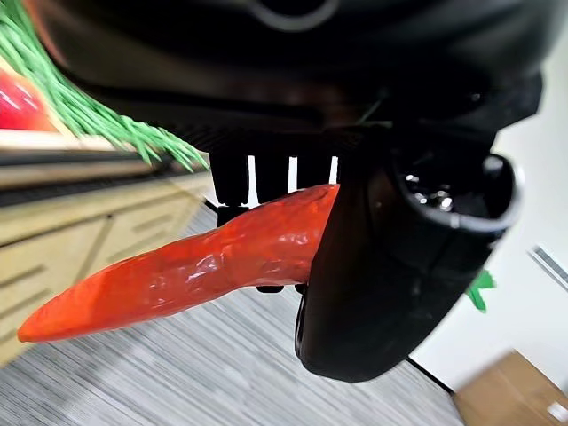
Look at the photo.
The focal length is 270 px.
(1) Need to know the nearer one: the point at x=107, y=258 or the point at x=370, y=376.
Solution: point at x=370, y=376
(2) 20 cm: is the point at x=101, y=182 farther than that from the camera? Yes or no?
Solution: yes
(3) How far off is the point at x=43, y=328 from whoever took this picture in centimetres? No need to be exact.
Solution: 11
